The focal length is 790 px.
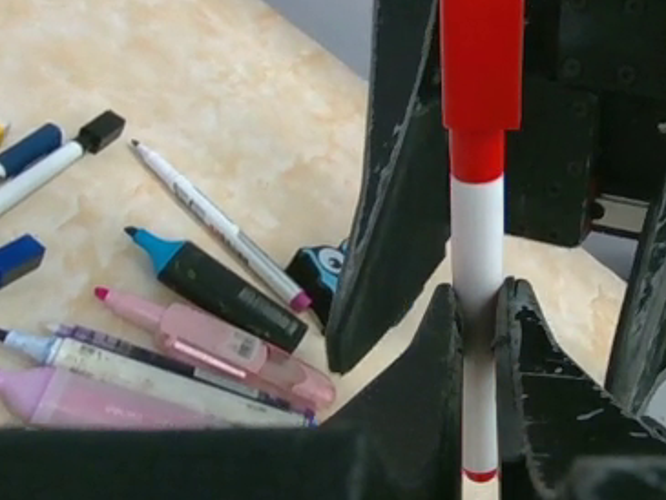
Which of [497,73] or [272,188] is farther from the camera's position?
[272,188]

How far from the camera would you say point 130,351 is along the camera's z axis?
363mm

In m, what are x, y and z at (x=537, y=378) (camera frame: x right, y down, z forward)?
(0.025, 0.016, 0.095)

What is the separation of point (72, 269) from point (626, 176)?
10.45 inches

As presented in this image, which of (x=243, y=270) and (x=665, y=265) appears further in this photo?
(x=243, y=270)

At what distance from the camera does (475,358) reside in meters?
0.104

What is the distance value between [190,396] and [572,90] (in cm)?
22.0

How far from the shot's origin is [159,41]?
1.780 ft

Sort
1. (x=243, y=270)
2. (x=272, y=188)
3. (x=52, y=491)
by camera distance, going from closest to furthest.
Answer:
(x=52, y=491) < (x=243, y=270) < (x=272, y=188)

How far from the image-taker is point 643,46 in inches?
7.42

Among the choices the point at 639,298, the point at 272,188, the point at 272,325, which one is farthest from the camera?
the point at 272,188

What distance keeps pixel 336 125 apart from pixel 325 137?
0.077 ft

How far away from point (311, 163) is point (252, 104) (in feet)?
0.190

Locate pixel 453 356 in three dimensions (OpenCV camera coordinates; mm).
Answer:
(16, 14, 106)

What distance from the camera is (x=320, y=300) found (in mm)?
429

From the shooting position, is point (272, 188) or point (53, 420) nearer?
point (53, 420)

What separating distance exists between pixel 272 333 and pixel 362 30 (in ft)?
1.206

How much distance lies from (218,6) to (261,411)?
13.94 inches

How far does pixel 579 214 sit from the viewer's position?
8.63 inches

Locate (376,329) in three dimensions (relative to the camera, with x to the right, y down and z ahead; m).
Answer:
(0.011, 0.019, 0.198)

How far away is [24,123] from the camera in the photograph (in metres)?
0.437

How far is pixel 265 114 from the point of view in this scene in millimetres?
540

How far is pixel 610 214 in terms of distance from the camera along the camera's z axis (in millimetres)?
222
